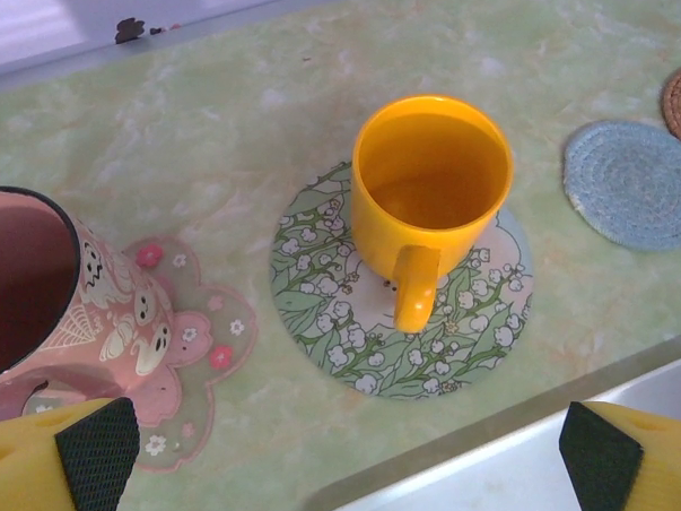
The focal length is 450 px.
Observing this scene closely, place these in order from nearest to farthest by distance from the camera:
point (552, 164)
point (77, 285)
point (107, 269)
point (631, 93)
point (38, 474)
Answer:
point (38, 474) → point (77, 285) → point (107, 269) → point (552, 164) → point (631, 93)

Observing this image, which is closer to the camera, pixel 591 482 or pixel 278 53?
pixel 591 482

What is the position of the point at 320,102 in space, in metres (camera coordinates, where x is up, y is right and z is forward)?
(0.124, -0.017, 0.360)

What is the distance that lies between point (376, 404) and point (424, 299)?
0.097m

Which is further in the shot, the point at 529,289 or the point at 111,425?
the point at 529,289

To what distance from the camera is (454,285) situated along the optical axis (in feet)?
0.991

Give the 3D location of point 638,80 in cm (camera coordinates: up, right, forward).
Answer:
(14.4, 24.7, 36.2)

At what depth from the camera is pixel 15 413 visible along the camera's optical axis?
0.173m

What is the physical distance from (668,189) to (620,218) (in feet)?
0.152

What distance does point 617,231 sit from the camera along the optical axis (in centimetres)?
30.9

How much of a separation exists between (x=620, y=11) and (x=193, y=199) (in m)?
0.403

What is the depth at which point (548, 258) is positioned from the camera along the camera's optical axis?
310mm

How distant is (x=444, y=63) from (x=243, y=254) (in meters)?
0.232

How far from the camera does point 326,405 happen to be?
27.8 cm

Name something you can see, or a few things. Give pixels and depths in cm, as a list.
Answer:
- pink flower coaster (195, 358): 28.8 cm
- floral coaster (320, 279): 30.5 cm
- yellow cup (433, 189): 30.9 cm
- pink patterned cup (49, 279): 26.3 cm

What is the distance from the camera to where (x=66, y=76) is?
375 millimetres

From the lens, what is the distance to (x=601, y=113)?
1.154 ft

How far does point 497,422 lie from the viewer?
0.273 meters
